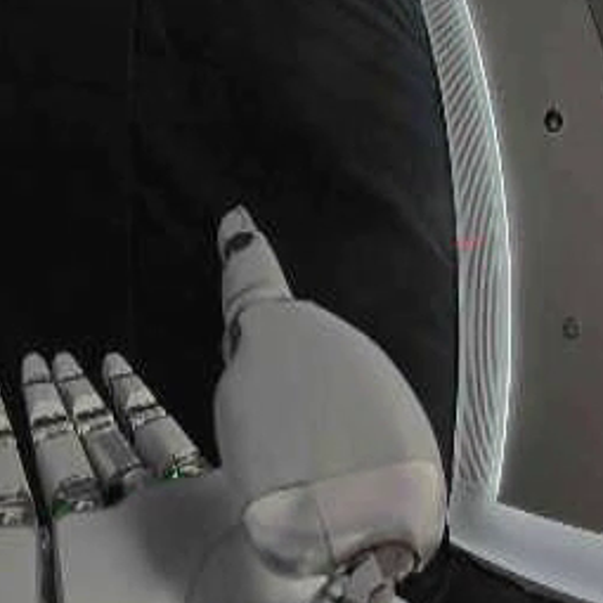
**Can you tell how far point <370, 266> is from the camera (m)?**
Around 0.784 m.

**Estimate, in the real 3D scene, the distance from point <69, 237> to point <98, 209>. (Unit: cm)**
Around 6.3 cm, point to point.

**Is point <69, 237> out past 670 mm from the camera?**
nope

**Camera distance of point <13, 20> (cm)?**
Maybe 34.3 cm.

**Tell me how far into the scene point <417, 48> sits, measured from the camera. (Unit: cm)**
Maybe 101.4 cm.

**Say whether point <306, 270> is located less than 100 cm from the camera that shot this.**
yep

